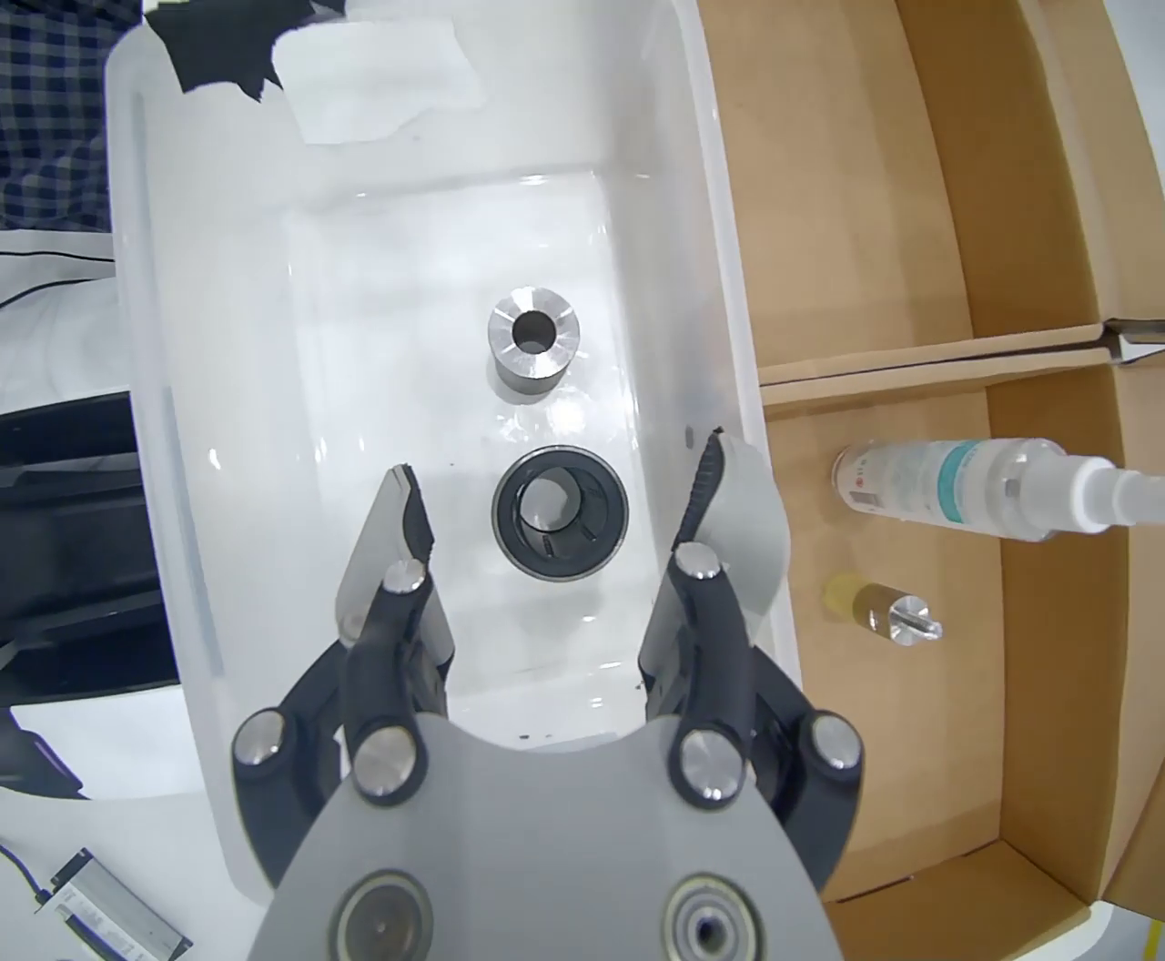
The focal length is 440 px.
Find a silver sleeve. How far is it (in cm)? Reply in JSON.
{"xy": [531, 338], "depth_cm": 18.9}
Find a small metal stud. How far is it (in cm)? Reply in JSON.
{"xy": [897, 622], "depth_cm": 20.1}
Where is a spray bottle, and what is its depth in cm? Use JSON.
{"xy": [955, 492], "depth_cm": 16.8}
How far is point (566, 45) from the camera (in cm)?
15.6
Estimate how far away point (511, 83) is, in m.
0.170
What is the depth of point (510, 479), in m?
0.162
